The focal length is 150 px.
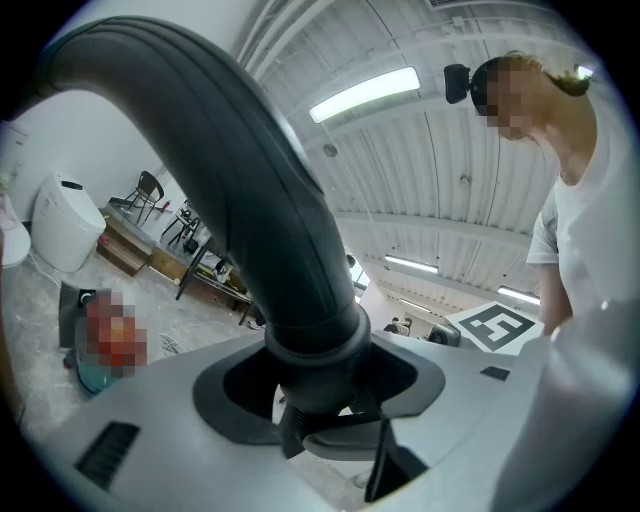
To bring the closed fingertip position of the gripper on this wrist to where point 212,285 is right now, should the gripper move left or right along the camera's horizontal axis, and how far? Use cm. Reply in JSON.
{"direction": "left", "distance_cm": 138.9}

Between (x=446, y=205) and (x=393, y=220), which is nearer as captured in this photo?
(x=446, y=205)

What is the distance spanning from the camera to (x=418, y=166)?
5.014ft

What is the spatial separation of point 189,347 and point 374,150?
9.655 feet

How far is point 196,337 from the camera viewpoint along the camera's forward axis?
3.613 feet

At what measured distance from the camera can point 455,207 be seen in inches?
64.00

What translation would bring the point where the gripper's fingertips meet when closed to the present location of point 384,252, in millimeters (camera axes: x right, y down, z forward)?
(1754, -193, 3772)

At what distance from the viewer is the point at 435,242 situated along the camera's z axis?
95.91 inches

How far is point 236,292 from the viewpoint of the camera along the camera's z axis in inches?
81.76

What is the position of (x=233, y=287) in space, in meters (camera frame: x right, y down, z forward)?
(-1.365, 0.478, 2.218)

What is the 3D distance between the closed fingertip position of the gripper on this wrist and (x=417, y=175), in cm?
230.7

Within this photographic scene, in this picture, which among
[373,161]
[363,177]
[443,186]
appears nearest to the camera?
[443,186]

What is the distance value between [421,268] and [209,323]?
3682 millimetres

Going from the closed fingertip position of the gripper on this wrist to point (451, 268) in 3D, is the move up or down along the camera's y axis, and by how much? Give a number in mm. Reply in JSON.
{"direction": "down", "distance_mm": 181}

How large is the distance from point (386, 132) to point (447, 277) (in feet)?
11.257

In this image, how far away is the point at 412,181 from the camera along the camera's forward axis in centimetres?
176.8

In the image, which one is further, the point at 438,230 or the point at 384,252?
the point at 384,252

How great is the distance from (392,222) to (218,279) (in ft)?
9.780

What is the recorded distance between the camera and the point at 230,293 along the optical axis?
1908 mm

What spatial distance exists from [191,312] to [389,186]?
10.401ft

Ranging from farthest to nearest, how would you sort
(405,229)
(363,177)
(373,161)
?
(405,229) > (363,177) > (373,161)

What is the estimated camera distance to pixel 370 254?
14.745 feet

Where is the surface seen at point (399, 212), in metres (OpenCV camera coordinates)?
(1.417, -0.797, 2.426)

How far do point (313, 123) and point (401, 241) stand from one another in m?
2.788

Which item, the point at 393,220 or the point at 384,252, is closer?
the point at 393,220

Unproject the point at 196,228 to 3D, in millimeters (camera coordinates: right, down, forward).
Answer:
(-2105, -504, 2172)

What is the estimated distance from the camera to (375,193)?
2.383 meters
